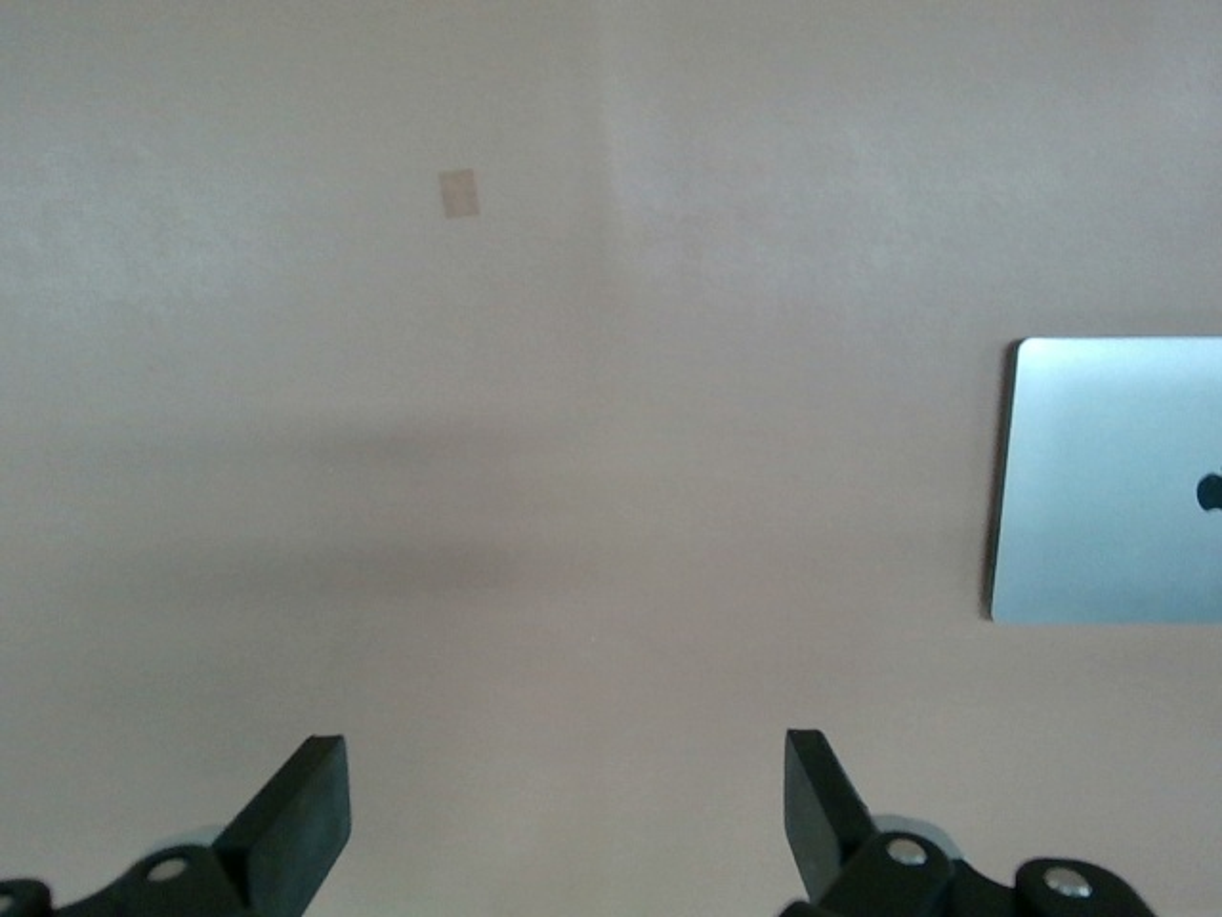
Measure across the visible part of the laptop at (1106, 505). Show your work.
Actual span ≈ 21.1 cm
Edge pixels: (1106, 339), (1106, 621)
Span in the image = 621 - 339 = 282 px
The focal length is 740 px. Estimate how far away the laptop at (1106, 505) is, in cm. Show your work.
Distance from the camera = focal length × actual span / span in the image = 740 × 21.1 / 282 = 55.4 cm
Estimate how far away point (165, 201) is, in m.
0.49
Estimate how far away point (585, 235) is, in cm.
49.9
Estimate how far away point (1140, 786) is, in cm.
58.6
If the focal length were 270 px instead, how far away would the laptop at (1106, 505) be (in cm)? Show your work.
Distance from the camera = focal length × actual span / span in the image = 270 × 21.1 / 282 = 20.2 cm
